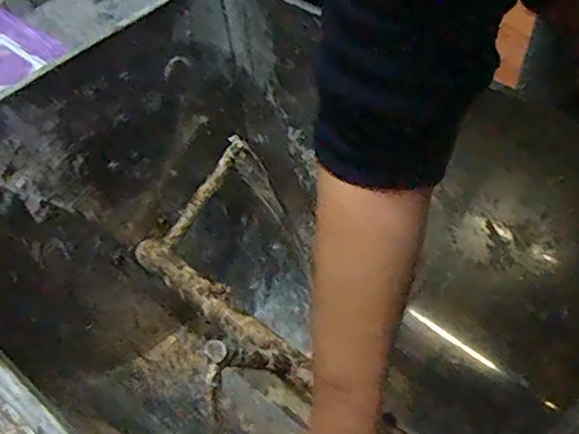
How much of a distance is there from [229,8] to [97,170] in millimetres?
198

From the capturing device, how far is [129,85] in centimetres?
54.5

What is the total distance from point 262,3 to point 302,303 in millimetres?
373

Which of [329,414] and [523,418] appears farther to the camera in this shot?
[523,418]

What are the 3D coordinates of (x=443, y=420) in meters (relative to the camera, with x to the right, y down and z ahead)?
(0.175, 0.231, 0.630)

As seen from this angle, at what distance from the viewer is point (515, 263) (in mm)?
520

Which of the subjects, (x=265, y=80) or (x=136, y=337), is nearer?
(x=265, y=80)

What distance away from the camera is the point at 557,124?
41.2cm

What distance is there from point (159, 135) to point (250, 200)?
21.6 cm

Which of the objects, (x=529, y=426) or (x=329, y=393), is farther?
(x=529, y=426)

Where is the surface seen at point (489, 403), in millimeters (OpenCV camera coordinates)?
(224, 209, 624)

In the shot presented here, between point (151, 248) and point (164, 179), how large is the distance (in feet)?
0.260

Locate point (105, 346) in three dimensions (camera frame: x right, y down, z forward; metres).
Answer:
(-0.228, 0.163, 0.713)

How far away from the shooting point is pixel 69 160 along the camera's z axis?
0.534 metres

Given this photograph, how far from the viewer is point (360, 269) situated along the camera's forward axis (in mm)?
399

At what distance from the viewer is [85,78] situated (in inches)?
19.77

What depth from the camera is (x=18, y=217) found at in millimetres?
517

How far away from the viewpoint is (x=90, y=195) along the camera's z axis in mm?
570

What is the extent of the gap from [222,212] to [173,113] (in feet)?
0.695

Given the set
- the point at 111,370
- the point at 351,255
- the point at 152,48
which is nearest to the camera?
the point at 351,255

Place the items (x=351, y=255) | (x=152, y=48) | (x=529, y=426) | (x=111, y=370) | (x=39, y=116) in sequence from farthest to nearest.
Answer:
(x=111, y=370) > (x=529, y=426) > (x=152, y=48) > (x=39, y=116) > (x=351, y=255)

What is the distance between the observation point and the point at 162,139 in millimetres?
608

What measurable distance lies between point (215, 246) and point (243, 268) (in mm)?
48
